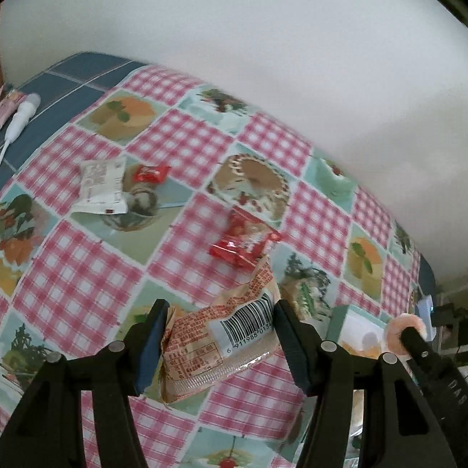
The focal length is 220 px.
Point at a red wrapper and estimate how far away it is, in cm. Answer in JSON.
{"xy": [248, 238], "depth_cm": 23.0}
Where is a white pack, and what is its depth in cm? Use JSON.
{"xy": [102, 195], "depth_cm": 21.9}
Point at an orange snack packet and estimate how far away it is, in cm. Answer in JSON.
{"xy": [210, 343], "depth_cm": 9.7}
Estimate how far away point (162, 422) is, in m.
0.174
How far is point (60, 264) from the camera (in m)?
0.198
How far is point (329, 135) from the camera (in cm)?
36.2
